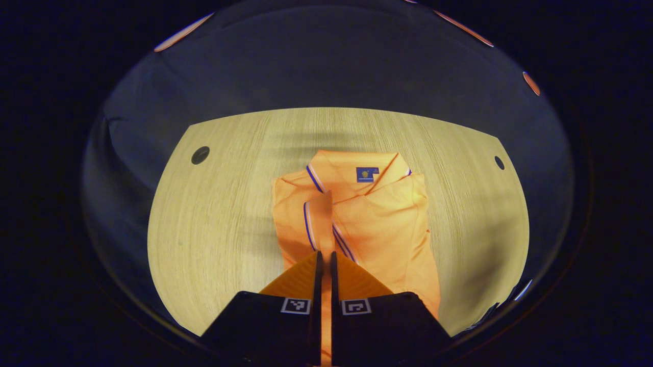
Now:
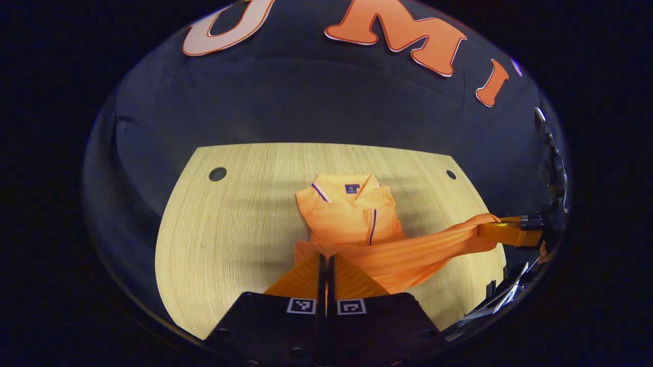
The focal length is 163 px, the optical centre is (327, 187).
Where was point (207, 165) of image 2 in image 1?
[193, 145]
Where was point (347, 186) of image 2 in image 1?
[359, 170]
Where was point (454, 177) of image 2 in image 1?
[502, 167]
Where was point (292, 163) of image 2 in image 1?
[286, 135]
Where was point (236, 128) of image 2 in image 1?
[222, 98]
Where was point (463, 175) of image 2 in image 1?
[511, 166]
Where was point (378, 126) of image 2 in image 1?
[410, 84]
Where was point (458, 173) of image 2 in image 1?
[506, 161]
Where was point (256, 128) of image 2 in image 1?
[243, 94]
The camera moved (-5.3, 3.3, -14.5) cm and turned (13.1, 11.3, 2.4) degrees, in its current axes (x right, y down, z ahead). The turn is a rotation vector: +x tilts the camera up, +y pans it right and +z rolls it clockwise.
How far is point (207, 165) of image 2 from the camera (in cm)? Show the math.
Match in image 1: (193, 145)
Lens distortion: too large to triangulate
Depth ≈ 42.3 cm
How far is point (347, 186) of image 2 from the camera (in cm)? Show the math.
Match in image 1: (359, 170)
Lens distortion: small
With the camera's turn undone = (359, 170) rotated by (-13.1, -11.3, -2.4) degrees = (326, 207)
Parallax in x = 326 - 347 = -21 px
Pixels from centre = 326 - 327 = -1 px
Depth = (focal length × move right - pixels from centre × move ahead) / parallax = (163 × (-5.3) - (-1) × (-14.5)) / (-21) = (-863.9 - 14.5) / (-21) = -878.4 / (-21) = 41.8 cm
